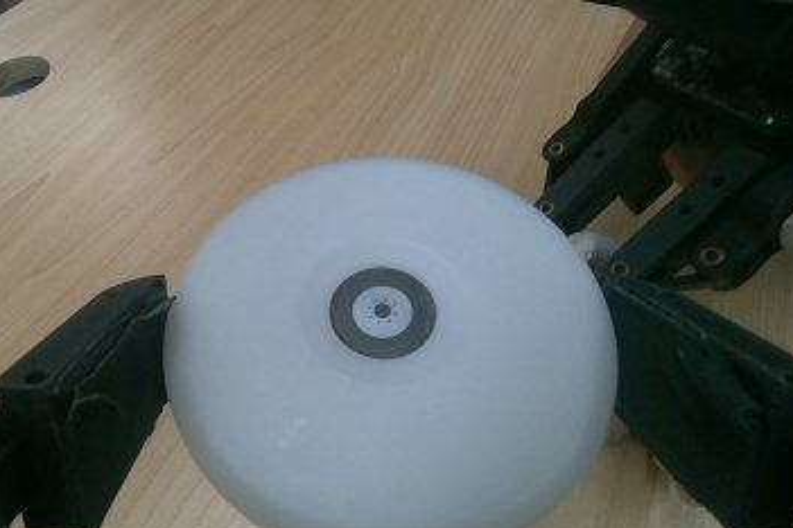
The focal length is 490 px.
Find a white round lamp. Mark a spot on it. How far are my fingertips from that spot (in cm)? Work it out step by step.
Where the fingertips would meet: at (369, 303), depth ≈ 11.4 cm
White round lamp: at (391, 355), depth ≈ 7.5 cm
Ahead = object depth − fingertip depth = 7.5 − 11.4 = -3.9 cm
Right of the fingertips ≈ 0.0 cm
Down from the fingertips ≈ 0.5 cm
Total distance = √(ahead² + right² + down²) = √((-3.9)² + 0.0² + 0.5²) = 3.9 cm
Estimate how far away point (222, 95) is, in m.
0.325
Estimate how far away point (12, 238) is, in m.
0.266
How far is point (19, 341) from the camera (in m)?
0.230
